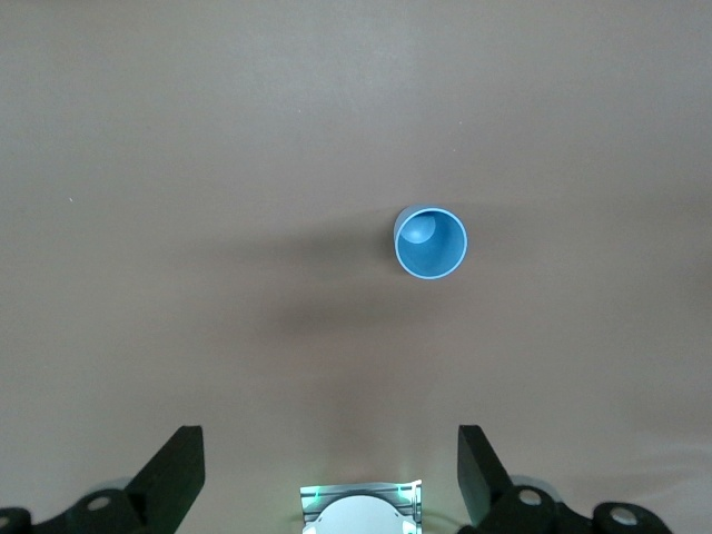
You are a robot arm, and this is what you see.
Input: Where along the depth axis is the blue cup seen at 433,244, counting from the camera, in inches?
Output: roughly 21.4 inches
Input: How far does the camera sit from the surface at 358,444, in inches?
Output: roughly 26.4 inches
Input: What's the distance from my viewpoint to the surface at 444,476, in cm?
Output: roughly 69.8 centimetres
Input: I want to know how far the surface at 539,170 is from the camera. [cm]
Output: roughly 54.4 centimetres
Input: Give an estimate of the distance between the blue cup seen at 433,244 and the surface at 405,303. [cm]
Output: roughly 10.0 centimetres
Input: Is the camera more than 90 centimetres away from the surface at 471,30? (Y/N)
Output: N
